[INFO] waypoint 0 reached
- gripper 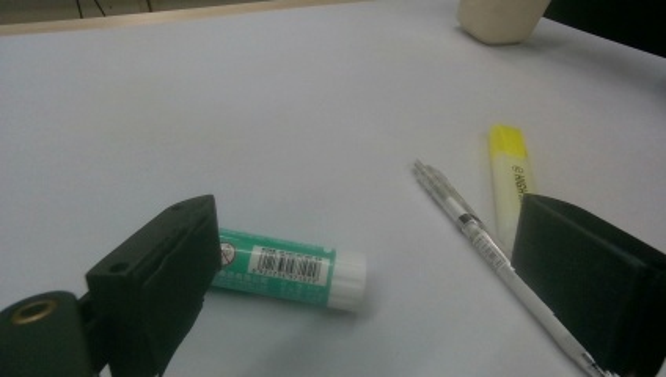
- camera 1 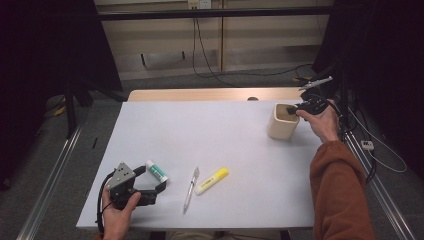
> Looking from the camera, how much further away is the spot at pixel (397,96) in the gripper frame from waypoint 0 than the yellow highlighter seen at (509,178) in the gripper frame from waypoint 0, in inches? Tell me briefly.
About 4in.
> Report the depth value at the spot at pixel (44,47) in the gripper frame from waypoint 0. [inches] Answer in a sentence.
The depth is 12in.
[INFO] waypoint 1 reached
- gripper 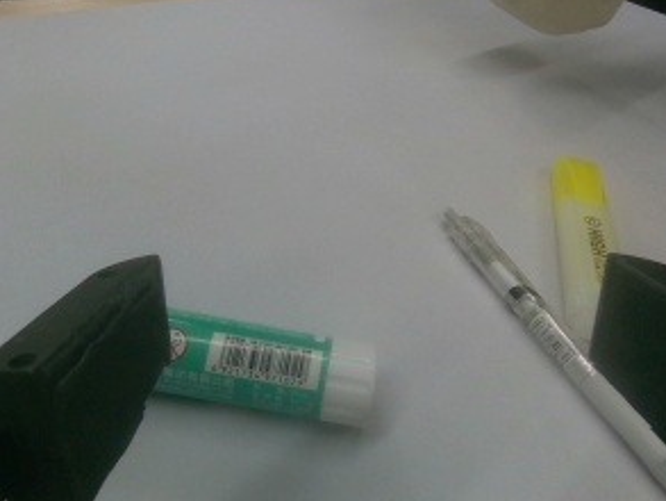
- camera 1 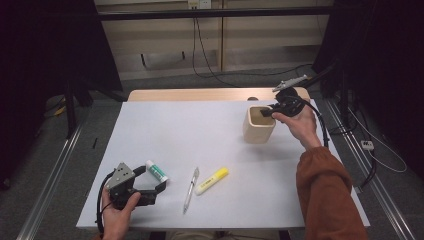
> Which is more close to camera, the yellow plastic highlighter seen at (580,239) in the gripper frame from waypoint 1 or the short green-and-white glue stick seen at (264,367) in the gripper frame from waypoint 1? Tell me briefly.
The short green-and-white glue stick.
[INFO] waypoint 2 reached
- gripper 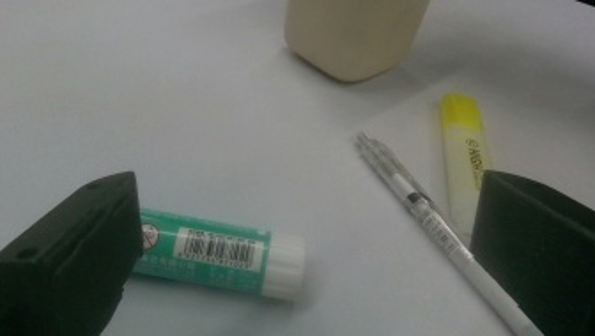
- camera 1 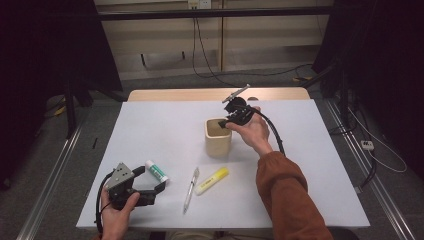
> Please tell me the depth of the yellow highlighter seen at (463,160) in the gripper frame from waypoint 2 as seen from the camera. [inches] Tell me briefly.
Depth: 9in.
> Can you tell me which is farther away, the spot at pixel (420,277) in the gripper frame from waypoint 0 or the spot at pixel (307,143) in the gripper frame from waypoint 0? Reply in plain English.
The spot at pixel (307,143) in the gripper frame from waypoint 0.
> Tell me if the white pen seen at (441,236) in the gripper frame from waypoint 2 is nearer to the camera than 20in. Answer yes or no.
Yes
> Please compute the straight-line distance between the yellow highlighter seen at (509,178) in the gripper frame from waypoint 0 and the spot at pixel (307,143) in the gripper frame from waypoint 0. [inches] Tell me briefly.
About 5in apart.
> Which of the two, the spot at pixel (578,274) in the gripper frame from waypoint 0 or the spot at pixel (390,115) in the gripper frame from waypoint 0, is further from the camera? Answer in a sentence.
The spot at pixel (390,115) in the gripper frame from waypoint 0, it's more distant.
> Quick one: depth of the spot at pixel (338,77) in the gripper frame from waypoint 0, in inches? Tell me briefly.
Approximately 13in.
